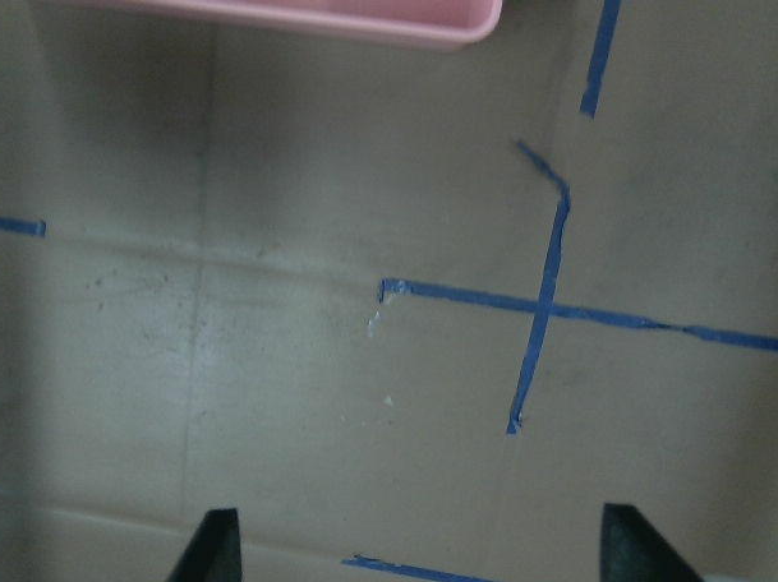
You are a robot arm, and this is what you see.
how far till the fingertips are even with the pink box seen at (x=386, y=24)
Along the tool axis, the pink box seen at (x=386, y=24) sits beyond the tool tip by 155 millimeters.
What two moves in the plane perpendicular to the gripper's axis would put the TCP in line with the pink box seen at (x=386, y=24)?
The alignment correction needed for the pink box seen at (x=386, y=24) in the gripper frame is 6 millimeters to the left and 181 millimeters up.
